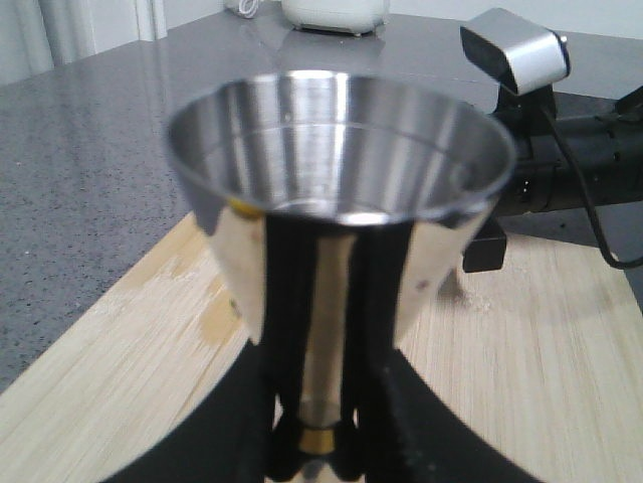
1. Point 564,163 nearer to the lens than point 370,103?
no
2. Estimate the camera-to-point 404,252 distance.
2.5 inches
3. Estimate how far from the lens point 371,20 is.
37.8 inches
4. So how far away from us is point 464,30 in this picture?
10.7 inches
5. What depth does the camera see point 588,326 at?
10.4 inches
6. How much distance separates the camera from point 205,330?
9.5 inches
